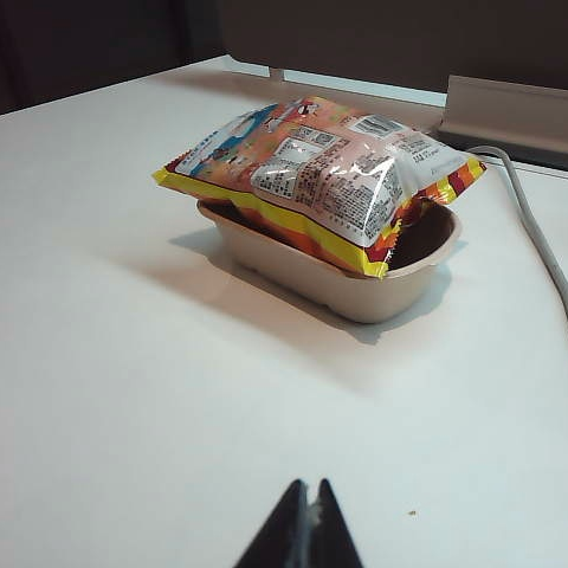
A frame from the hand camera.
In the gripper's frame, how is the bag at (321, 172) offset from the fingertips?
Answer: left by 2.0 cm, down by 2.8 cm, forward by 24.0 cm
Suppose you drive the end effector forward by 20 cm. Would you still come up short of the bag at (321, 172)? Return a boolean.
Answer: true
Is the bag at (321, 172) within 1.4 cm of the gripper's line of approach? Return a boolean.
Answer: false
